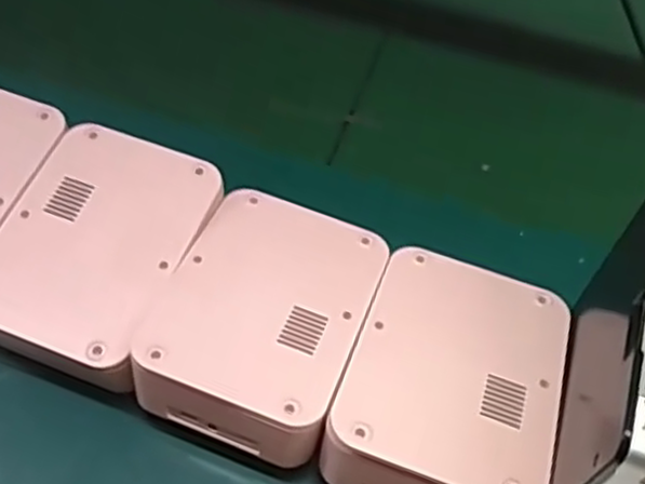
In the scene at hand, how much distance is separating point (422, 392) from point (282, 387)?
0.214 feet

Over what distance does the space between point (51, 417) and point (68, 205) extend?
11.1 cm

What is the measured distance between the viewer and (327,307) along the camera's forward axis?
376 millimetres

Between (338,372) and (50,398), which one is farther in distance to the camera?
(50,398)

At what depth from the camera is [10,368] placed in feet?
1.307

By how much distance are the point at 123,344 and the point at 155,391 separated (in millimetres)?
27

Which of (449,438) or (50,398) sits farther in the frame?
(50,398)

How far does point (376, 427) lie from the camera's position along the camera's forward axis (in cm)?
33.2

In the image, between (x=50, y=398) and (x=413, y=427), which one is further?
(x=50, y=398)

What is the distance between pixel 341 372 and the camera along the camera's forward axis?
35.3cm

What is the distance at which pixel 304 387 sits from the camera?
346 millimetres

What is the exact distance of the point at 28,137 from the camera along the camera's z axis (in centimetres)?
41.8

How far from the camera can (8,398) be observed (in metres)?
0.390

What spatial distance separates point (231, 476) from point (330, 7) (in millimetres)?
610

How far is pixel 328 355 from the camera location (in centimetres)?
35.8

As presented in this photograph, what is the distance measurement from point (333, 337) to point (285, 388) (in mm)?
37

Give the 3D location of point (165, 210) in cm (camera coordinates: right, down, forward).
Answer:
(-8.4, -1.7, 39.8)

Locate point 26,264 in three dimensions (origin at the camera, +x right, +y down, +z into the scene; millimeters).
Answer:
(-152, 11, 384)

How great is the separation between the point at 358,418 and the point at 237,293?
0.090 metres

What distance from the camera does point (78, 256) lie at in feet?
1.261

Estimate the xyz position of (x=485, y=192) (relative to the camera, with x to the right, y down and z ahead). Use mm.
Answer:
(111, -34, 509)
